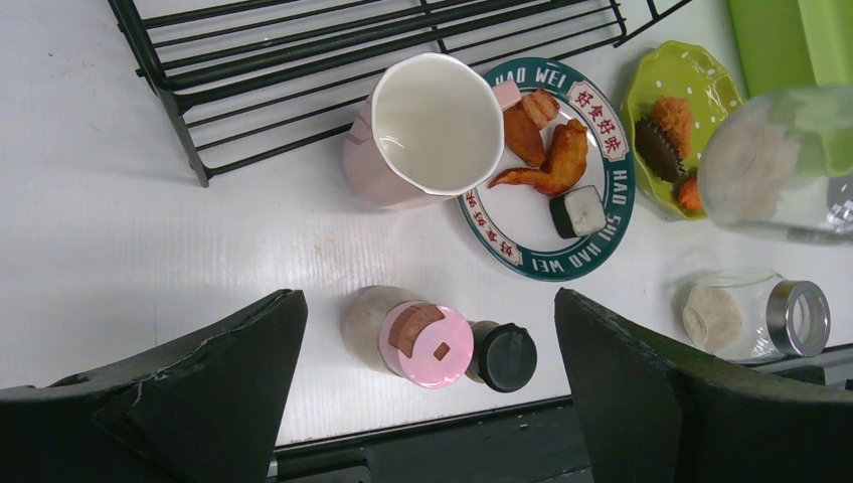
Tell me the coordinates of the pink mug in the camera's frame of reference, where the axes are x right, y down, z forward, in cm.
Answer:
(-0.5, -7.7, 31.4)
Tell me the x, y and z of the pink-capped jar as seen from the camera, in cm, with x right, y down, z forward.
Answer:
(-1.4, 4.9, 24.1)
